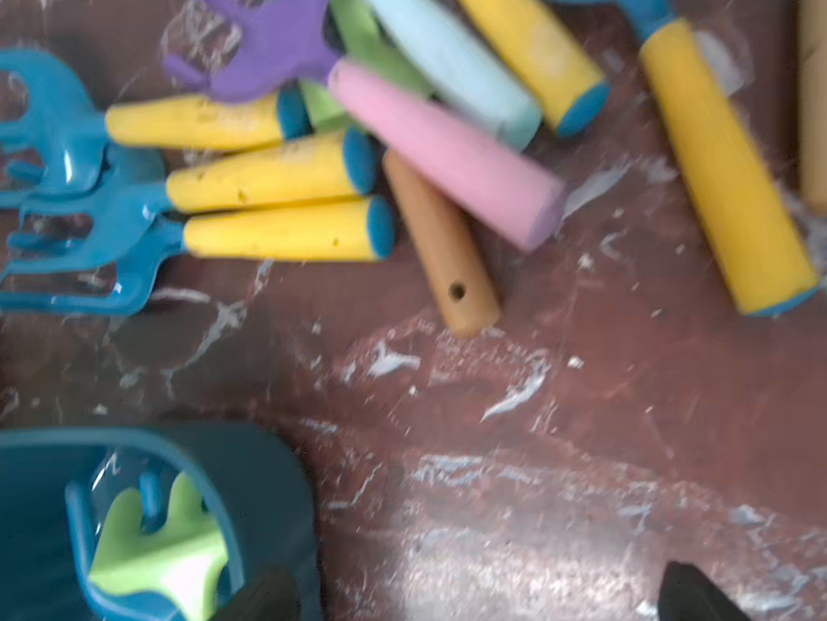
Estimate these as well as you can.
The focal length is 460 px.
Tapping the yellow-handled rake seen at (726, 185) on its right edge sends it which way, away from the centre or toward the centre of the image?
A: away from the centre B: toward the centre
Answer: B
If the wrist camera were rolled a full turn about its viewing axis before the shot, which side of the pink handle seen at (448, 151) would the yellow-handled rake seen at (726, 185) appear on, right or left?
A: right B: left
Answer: A
